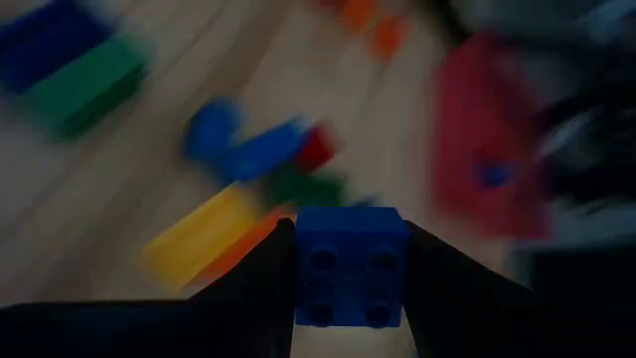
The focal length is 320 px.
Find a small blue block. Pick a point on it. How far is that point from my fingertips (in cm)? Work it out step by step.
Where the fingertips would meet: at (349, 238), depth ≈ 11.0 cm
Small blue block: at (215, 122), depth ≈ 20.3 cm
Ahead = object depth - fingertip depth = 20.3 - 11.0 = 9.3 cm
Right of the fingertips ≈ -7.6 cm
Down from the fingertips ≈ -5.6 cm
Total distance = sqrt(ahead^2 + right^2 + down^2) = sqrt(9.3^2 + (-7.6)^2 + (-5.6)^2) = 13.3 cm
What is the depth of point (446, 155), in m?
0.390
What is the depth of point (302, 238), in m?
0.087
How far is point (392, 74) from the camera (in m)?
0.394
